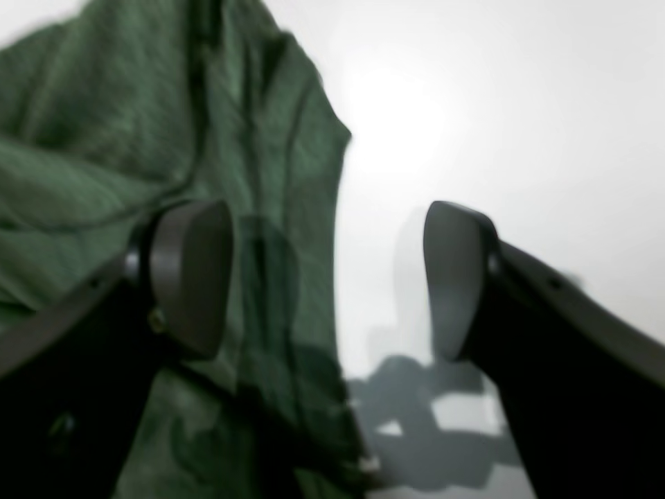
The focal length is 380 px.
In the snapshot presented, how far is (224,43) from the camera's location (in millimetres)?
135

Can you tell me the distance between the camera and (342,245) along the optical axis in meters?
0.135

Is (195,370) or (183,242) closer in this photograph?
(183,242)

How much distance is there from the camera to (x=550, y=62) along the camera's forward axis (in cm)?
11.5

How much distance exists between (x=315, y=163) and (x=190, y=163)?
42mm

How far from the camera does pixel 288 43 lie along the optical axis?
0.133 metres

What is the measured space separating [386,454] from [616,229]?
0.109 m

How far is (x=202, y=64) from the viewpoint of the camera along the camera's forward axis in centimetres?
13.5

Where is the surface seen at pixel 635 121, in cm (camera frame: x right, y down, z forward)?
(9.1, -3.8, 11.0)

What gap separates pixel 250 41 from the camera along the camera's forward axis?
0.441ft

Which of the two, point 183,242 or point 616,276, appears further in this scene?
point 616,276

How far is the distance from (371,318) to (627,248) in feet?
0.272

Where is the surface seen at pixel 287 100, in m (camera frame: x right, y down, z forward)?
(-0.016, -0.052, 0.134)

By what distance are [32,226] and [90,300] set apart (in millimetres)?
99

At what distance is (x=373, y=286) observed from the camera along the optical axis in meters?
0.133

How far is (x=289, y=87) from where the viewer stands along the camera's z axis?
0.439 ft

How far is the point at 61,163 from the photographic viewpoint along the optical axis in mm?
136

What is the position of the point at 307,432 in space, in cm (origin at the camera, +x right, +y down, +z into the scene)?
(-0.8, 6.0, 12.4)

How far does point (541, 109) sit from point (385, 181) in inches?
2.09

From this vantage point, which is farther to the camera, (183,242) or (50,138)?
(50,138)
